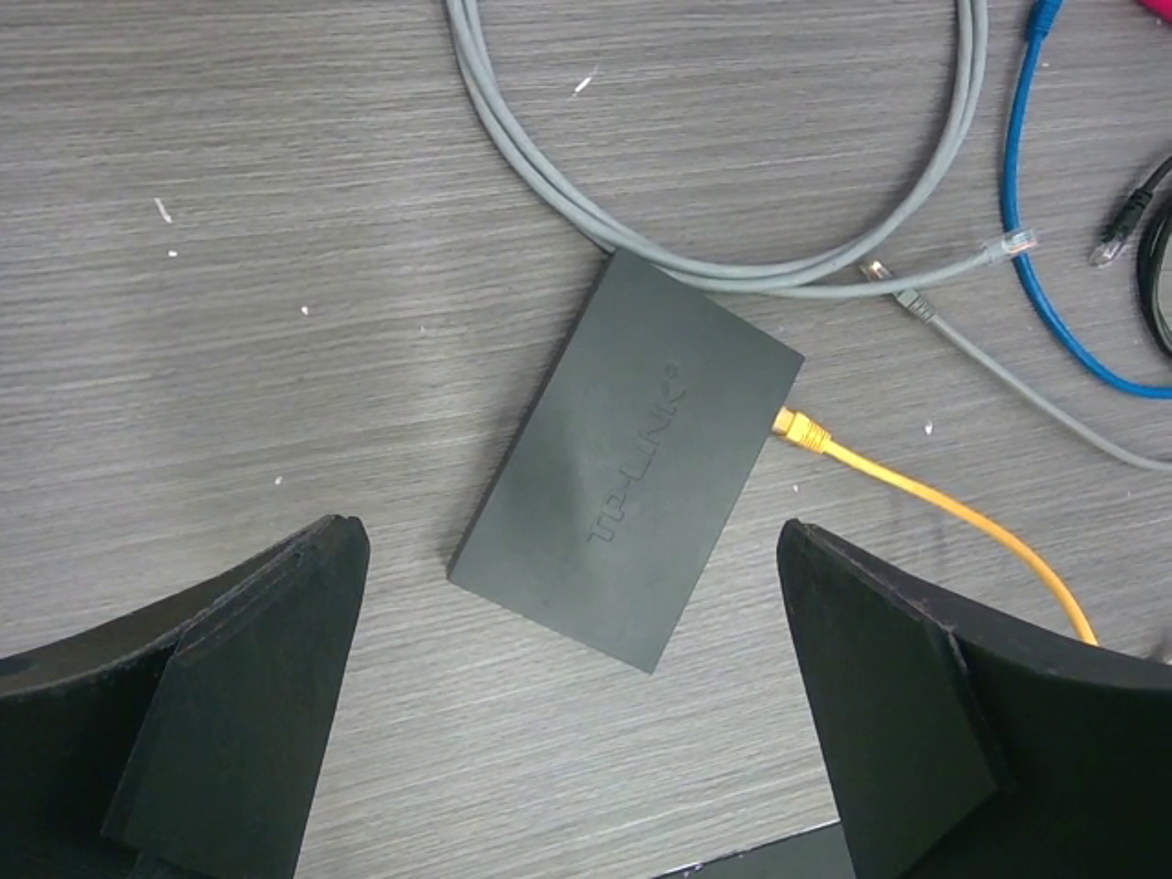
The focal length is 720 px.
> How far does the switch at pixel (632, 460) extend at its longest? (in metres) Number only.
0.157
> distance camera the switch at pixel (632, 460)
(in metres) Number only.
0.308
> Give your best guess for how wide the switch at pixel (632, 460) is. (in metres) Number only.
0.099
